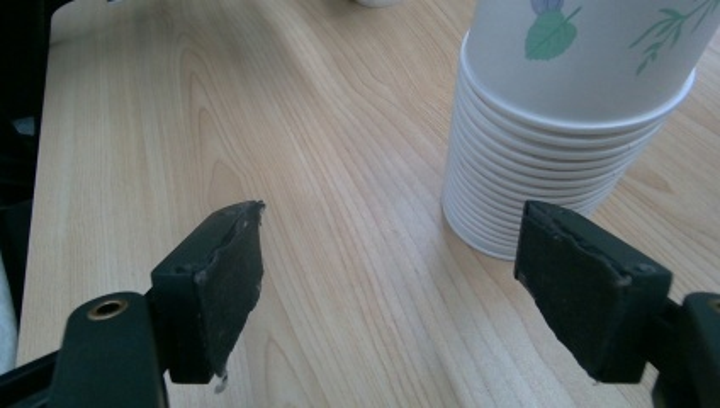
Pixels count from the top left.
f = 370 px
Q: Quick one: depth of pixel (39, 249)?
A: 22.7 centimetres.
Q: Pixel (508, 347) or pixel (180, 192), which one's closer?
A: Pixel (508, 347).
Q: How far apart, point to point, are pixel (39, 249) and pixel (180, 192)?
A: 9.0 centimetres.
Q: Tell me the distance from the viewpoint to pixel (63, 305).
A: 20.3 centimetres.
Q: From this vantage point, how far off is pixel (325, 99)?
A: 26.9 centimetres.
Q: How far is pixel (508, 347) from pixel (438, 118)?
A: 14.7 centimetres.
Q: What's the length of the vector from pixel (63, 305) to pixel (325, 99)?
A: 20.3 centimetres.
